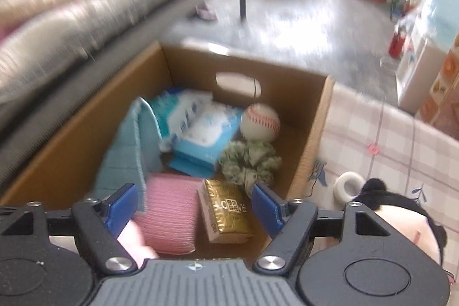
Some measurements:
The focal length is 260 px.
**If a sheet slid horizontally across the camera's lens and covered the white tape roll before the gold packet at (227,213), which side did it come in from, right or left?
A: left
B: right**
B

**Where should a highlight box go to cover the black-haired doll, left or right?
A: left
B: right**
B

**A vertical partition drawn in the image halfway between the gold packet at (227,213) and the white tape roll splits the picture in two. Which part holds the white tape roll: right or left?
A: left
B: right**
B

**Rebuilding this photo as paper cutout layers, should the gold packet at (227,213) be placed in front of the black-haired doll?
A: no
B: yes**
A

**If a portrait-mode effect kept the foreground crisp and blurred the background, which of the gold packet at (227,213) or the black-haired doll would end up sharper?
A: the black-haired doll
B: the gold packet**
A

